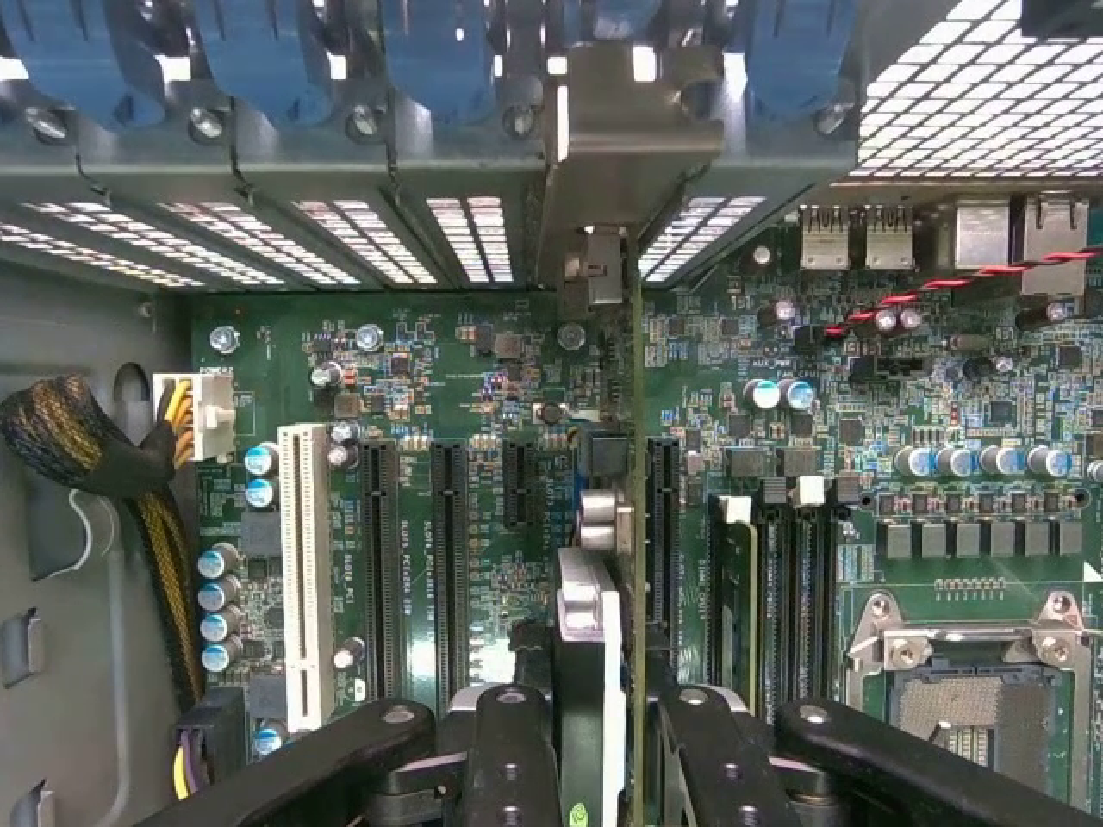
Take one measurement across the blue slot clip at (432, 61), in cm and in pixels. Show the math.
Physical size ≈ 1.2 cm
Edge pixels: (386, 65), (492, 56)
Apparent size = √((492 − 386)² + (65 − 56)²) = 106 px
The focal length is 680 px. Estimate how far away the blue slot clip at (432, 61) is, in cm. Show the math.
Depth = focal length × physical size ÷ apparent size = 680 × 1.2 ÷ 106 = 7.7 cm
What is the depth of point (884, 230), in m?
0.183
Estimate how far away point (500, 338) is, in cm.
19.7
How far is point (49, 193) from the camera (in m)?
0.096
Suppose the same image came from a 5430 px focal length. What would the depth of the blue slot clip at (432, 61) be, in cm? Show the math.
Depth = focal length × physical size ÷ apparent size = 5430 × 1.2 ÷ 106 = 61.5 cm
